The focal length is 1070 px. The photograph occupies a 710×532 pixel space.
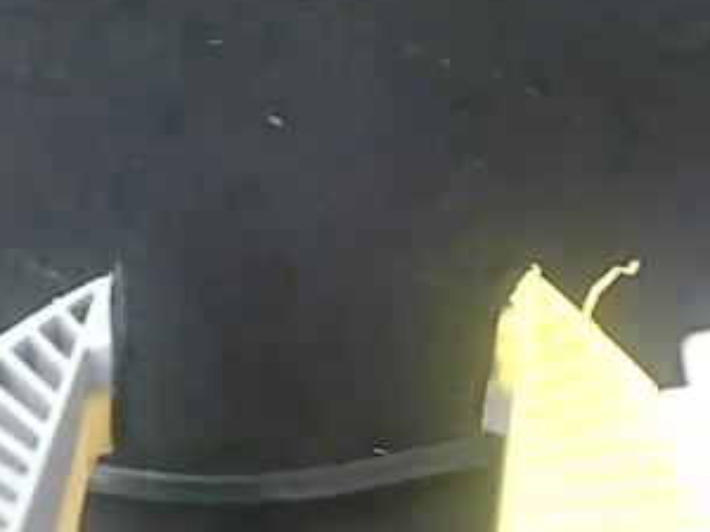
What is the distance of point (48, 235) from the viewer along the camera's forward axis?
0.557 ft

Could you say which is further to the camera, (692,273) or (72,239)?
(692,273)

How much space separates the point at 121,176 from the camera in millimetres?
175

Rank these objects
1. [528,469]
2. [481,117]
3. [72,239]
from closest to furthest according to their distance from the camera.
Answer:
1. [528,469]
2. [72,239]
3. [481,117]

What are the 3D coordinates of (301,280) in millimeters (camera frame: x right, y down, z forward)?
(-9, 2, 180)

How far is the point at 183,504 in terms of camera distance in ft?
0.551

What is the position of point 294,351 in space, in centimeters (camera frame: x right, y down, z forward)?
(-1.0, 1.4, 17.8)

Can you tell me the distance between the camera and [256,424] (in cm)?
17.4

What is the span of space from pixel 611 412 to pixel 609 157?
0.350ft

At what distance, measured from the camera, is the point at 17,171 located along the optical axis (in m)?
0.170

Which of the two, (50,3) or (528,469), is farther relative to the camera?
(50,3)

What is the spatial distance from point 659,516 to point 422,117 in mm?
111

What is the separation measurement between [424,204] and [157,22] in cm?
5.7

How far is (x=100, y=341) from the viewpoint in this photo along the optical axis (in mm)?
113

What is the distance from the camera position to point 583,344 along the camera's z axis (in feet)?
0.363

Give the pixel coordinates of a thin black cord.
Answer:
(285, 483)

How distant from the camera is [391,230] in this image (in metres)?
0.187

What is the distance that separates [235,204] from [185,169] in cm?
1.0
